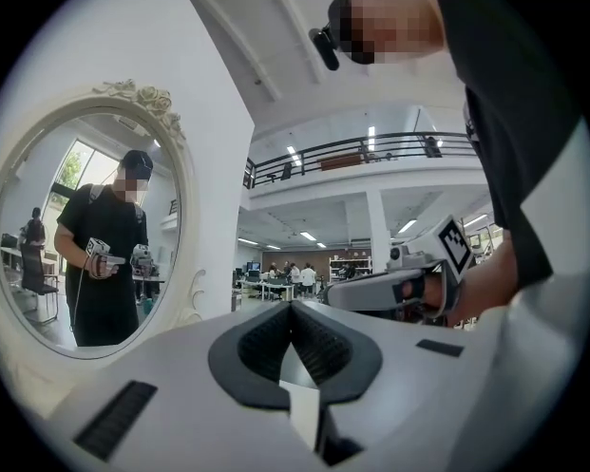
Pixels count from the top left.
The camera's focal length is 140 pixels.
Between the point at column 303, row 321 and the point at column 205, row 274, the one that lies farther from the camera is the point at column 205, row 274.
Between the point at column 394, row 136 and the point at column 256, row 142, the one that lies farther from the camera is the point at column 256, row 142.
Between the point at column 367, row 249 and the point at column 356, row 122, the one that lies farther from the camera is the point at column 367, row 249.
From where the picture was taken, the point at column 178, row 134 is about 0.9 feet away.
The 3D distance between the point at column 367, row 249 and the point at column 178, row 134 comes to 18.1 feet.
